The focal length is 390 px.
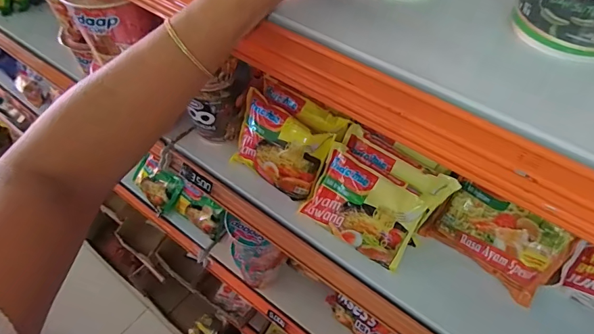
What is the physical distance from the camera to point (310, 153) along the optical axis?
19.49 inches

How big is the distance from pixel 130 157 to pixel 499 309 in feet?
1.65

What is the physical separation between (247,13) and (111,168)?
0.475ft

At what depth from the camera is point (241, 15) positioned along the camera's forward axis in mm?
254

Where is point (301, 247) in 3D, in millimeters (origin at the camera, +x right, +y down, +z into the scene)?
(7, 122, 589)

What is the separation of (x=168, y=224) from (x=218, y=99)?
1.746 ft

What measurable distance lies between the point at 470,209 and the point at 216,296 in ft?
2.95

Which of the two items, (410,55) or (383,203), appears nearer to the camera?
(410,55)

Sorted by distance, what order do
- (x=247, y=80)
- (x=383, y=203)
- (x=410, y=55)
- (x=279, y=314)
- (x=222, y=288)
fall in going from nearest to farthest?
(x=410, y=55) < (x=383, y=203) < (x=247, y=80) < (x=279, y=314) < (x=222, y=288)

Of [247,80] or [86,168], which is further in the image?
[247,80]

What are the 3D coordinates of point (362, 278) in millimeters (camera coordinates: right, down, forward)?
(100, 170, 591)

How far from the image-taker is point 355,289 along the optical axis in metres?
0.59

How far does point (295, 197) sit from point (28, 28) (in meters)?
0.85

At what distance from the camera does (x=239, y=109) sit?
0.56 m

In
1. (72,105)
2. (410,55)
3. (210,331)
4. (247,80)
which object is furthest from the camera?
(210,331)

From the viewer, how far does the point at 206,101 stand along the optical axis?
533 millimetres

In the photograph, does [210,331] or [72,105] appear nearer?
[72,105]

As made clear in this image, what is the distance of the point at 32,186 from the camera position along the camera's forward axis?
0.25 meters

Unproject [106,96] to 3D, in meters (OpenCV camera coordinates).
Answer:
(-0.125, -0.047, 0.256)

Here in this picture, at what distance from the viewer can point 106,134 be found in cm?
26.8

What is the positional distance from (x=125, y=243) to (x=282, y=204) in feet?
3.03

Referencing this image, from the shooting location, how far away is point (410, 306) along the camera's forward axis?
0.58 meters

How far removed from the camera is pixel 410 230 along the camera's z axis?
461 millimetres
